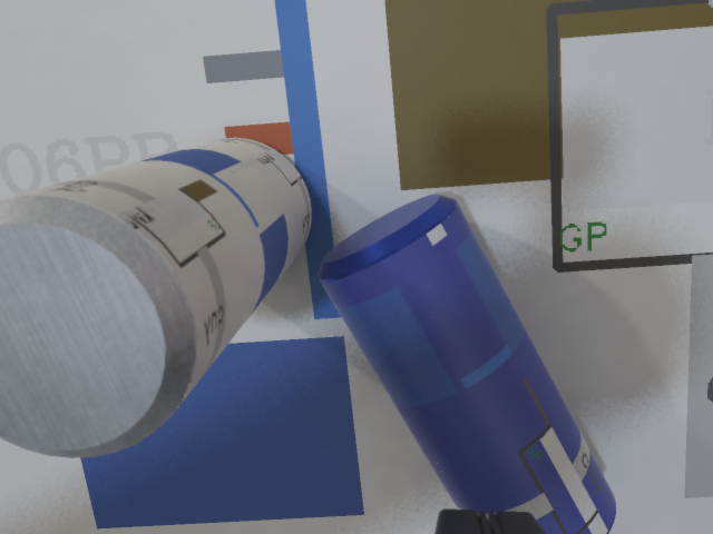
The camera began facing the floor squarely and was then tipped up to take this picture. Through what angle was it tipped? 17 deg.
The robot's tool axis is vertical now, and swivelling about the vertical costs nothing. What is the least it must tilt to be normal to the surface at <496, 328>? 48 deg.
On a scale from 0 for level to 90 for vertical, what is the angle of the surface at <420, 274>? 17 deg.
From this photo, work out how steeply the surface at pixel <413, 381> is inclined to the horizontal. 25 deg.
